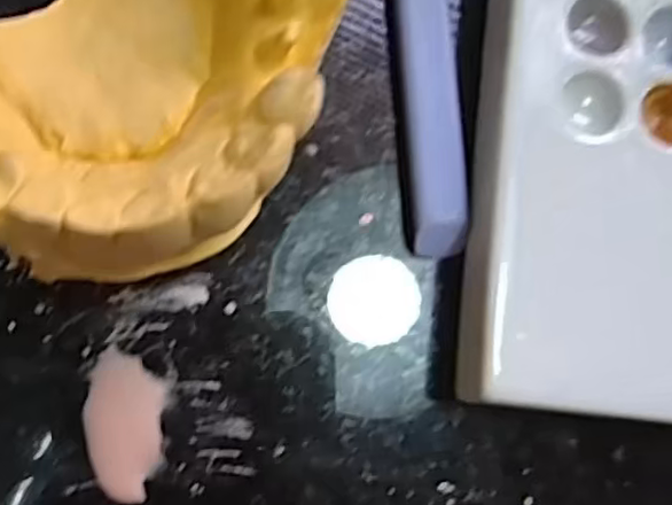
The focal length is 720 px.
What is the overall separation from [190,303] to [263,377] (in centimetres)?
1.7

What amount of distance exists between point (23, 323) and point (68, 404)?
0.050ft

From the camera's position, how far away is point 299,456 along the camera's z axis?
0.120m

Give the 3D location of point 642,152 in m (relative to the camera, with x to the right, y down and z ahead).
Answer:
(0.049, -0.015, 0.136)

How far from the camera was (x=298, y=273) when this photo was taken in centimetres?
12.6

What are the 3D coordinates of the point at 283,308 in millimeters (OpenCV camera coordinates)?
(-9, 10, 124)

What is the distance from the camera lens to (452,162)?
0.134m

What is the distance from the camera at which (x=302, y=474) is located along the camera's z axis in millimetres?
119

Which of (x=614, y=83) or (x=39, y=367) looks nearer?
(x=39, y=367)

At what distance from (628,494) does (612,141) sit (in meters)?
0.060

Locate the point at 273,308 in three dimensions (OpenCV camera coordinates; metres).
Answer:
(-0.011, 0.010, 0.124)

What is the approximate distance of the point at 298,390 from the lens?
0.122 meters

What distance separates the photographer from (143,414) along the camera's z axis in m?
0.113

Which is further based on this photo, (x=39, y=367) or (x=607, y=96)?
(x=607, y=96)

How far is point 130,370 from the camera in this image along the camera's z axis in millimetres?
114

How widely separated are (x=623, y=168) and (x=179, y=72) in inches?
2.97

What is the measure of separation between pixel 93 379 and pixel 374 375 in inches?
1.89

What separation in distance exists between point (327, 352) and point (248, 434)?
20 mm

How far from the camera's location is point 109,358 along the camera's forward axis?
114 mm

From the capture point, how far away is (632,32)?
0.140 meters
